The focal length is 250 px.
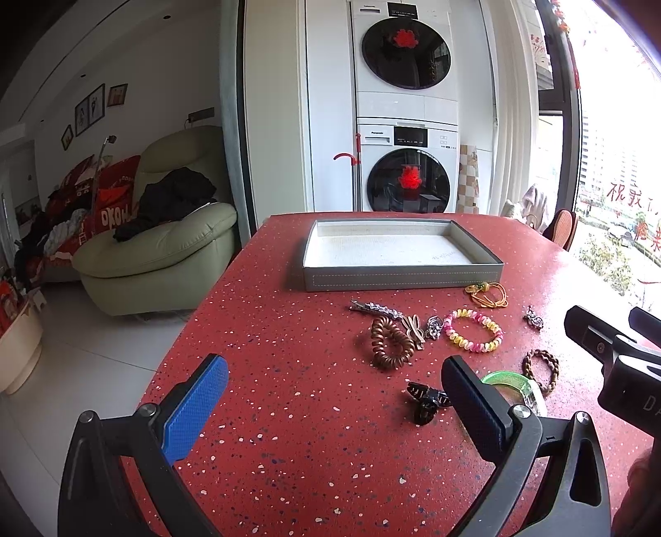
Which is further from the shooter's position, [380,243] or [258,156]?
[258,156]

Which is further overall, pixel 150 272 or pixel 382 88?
pixel 382 88

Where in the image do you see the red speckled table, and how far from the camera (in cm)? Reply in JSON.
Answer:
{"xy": [289, 413], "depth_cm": 18.4}

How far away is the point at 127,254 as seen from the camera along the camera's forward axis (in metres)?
0.875

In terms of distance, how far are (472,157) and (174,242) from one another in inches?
65.35

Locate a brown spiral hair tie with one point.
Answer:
(388, 341)

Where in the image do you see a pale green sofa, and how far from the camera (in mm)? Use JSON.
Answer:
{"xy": [165, 248], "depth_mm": 883}

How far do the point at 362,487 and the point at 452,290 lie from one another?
27.6 cm

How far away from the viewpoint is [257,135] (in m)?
0.988

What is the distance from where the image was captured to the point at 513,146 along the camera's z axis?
0.962 meters

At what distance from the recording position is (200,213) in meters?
0.984

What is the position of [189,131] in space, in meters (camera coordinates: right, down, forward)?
(-0.947, -0.999, 1.267)

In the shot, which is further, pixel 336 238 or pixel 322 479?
pixel 336 238

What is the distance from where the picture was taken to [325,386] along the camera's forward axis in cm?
20.7

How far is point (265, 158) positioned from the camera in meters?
1.047

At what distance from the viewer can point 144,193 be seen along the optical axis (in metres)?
1.005

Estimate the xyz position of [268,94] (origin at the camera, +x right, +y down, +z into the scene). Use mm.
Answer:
(-288, -839, 883)

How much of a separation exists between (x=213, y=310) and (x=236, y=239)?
3.511 feet

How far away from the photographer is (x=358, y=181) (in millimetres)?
1180

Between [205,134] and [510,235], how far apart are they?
1692 millimetres
